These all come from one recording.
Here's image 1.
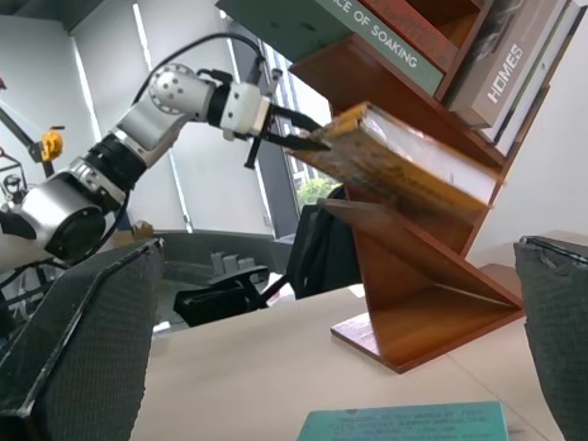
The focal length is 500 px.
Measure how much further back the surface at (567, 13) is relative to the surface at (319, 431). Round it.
That's about 16 centimetres.
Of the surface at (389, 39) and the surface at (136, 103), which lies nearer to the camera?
the surface at (389, 39)
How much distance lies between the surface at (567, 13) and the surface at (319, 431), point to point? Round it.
Roughly 50 centimetres in a straight line.
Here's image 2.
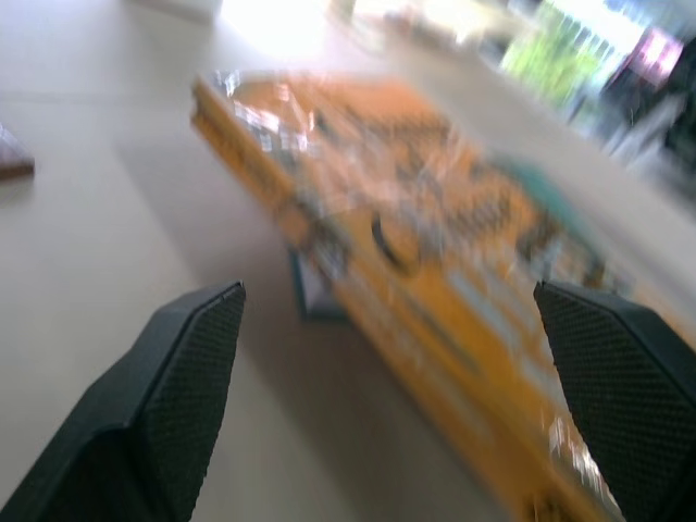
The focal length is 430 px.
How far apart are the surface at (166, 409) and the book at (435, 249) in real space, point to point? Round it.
Around 14 centimetres, point to point.
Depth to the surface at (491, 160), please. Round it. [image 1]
The camera is 52 centimetres from the surface at (491, 160).
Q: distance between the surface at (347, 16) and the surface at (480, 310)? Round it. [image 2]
Best guess: 56 centimetres.
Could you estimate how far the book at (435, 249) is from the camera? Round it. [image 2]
About 19 centimetres.
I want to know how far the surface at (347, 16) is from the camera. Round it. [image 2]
Looks like 60 centimetres.
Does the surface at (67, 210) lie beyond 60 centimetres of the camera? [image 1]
no
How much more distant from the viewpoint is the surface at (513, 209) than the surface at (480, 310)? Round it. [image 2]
7 centimetres behind.
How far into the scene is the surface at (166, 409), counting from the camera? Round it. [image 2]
Maybe 6 centimetres.
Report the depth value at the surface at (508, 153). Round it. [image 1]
52 centimetres.
